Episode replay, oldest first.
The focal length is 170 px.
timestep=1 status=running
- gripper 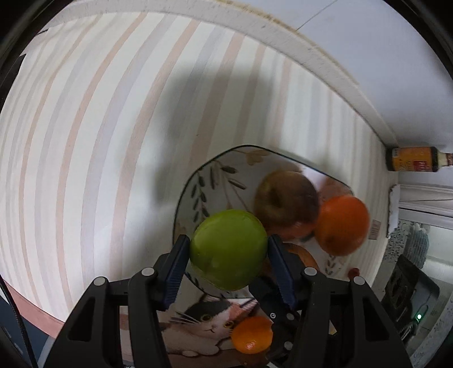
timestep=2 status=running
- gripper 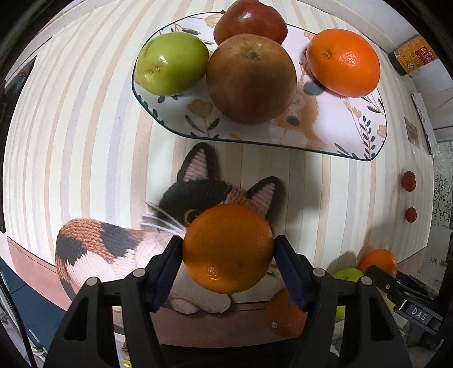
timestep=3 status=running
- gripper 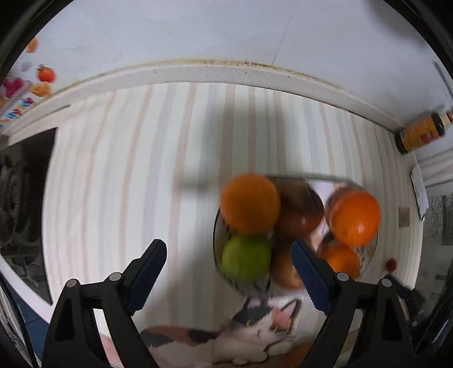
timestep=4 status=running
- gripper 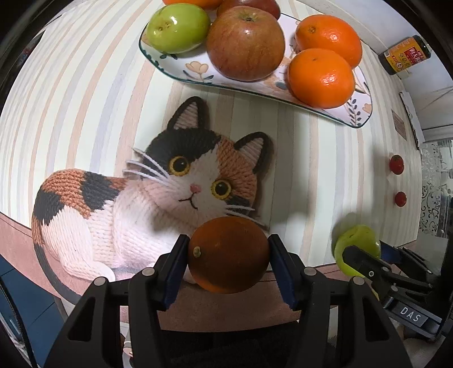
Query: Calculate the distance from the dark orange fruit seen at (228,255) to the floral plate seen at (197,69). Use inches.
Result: 5.9 inches
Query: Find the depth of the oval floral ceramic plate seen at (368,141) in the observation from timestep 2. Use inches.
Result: 5.5 inches
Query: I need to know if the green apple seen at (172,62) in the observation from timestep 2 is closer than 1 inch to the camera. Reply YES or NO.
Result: NO
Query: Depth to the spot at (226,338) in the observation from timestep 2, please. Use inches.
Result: 6.0 inches
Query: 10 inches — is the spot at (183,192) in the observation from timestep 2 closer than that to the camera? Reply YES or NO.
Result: YES
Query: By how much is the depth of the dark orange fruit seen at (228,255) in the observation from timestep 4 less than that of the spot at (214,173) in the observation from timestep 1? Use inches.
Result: 2.7 inches
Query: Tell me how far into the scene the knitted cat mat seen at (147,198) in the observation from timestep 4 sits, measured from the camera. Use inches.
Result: 5.2 inches
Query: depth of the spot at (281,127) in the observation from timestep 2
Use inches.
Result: 5.4 inches
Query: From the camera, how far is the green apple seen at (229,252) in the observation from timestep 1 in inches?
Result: 3.9 inches
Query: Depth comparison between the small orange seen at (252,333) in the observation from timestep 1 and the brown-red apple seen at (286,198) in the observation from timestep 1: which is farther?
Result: the small orange
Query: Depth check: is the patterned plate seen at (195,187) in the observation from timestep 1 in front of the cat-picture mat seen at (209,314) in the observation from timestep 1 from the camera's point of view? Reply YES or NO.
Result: YES
